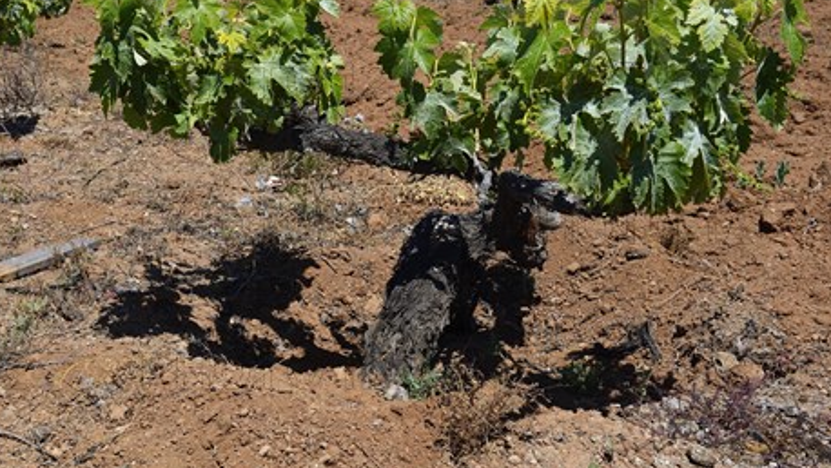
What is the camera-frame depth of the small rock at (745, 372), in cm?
413.7
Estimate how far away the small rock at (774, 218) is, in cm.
542.6
